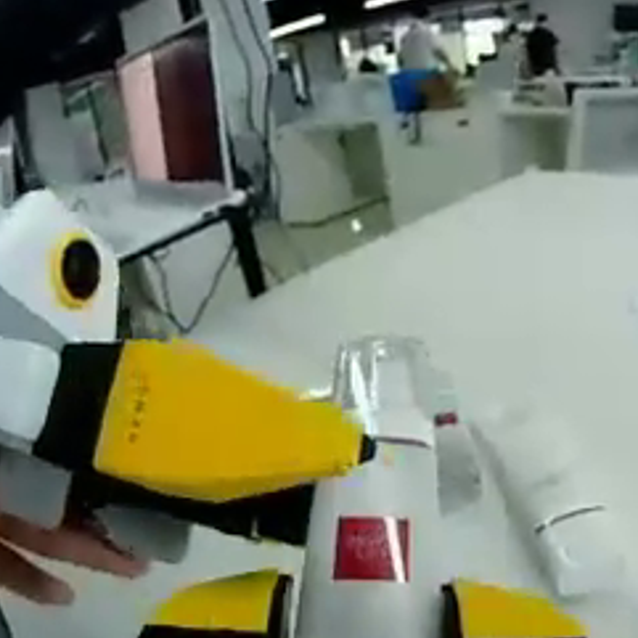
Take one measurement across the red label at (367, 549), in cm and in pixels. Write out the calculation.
True span: about 1.4 cm
Edges: (337, 549), (409, 549)
Span in the image = 409 - 337 = 72 px
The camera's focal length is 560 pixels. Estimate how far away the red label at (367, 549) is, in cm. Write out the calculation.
Distance from the camera = focal length * true span / span in the image = 560 * 1.4 / 72 = 10.9 cm
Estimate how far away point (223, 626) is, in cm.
8.2
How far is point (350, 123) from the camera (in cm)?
320.4
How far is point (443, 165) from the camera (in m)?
2.83
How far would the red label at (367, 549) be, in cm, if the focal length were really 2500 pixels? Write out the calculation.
Distance from the camera = focal length * true span / span in the image = 2500 * 1.4 / 72 = 48.6 cm
